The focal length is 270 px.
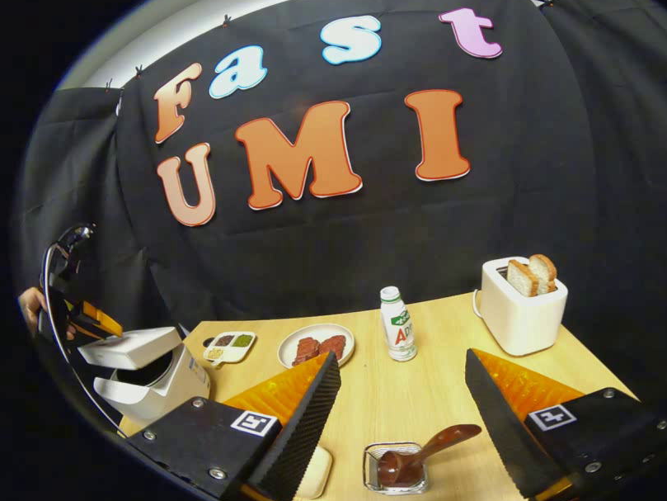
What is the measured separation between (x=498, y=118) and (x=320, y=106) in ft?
1.752

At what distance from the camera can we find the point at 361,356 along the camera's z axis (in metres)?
0.591

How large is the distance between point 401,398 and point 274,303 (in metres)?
0.667

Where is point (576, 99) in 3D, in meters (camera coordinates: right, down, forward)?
(0.766, -0.587, 0.448)

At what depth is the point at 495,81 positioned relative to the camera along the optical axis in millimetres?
528

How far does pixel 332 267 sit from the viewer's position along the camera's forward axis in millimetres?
865

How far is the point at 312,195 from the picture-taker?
0.789 meters

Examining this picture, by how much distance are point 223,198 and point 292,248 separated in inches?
12.71

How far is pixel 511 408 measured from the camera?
0.067 metres

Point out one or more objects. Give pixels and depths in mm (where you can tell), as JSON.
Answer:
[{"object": "small wire chopstick holder", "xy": [395, 470]}, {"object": "table", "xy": [411, 407], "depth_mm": 392}, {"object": "toaster", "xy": [523, 312], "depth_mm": 368}, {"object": "wooden spoon", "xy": [421, 451]}, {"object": "pale block", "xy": [315, 473]}, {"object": "milk bottle", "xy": [397, 325], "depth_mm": 492}]

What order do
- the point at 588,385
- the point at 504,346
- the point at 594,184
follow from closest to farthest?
the point at 588,385 < the point at 504,346 < the point at 594,184

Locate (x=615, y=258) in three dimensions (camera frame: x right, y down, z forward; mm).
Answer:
(880, 47, 477)

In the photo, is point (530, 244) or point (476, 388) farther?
point (530, 244)

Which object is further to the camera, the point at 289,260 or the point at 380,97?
the point at 289,260

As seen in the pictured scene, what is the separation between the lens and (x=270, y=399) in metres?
0.099

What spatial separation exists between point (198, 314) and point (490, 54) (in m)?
1.701

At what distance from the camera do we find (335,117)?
2.233ft

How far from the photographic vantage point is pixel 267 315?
1022 mm
